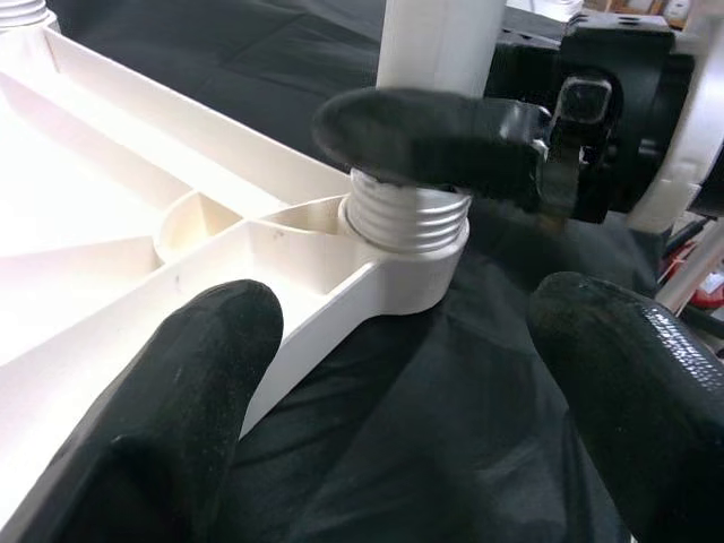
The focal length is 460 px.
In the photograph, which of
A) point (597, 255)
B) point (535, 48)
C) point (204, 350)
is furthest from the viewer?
point (597, 255)

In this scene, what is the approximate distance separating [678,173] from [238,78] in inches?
11.54

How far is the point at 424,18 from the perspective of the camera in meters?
0.116

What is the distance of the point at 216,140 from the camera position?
0.742ft

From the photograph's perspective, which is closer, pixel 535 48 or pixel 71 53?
pixel 535 48

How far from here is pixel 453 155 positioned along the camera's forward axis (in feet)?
0.376

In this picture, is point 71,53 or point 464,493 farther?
point 71,53

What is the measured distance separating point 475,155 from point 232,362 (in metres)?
0.077

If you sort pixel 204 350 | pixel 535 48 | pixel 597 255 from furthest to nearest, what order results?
pixel 597 255
pixel 535 48
pixel 204 350

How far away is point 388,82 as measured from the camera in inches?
5.19

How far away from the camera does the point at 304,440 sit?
0.145 meters

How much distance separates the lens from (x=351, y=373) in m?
0.166

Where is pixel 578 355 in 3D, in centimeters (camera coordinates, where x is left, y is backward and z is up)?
(-3.7, -7.9, -1.5)

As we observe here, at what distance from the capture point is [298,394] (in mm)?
157

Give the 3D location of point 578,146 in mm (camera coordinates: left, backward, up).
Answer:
(-54, -117, 32)

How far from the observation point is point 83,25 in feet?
1.184

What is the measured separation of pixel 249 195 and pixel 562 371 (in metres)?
0.171

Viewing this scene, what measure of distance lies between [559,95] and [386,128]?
4.7 cm

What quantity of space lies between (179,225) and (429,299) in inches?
4.04

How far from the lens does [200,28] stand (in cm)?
39.0

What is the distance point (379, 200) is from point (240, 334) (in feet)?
0.291

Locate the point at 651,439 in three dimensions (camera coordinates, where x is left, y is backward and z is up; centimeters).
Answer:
(-3.9, -6.3, -2.3)

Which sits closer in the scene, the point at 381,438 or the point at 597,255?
the point at 381,438
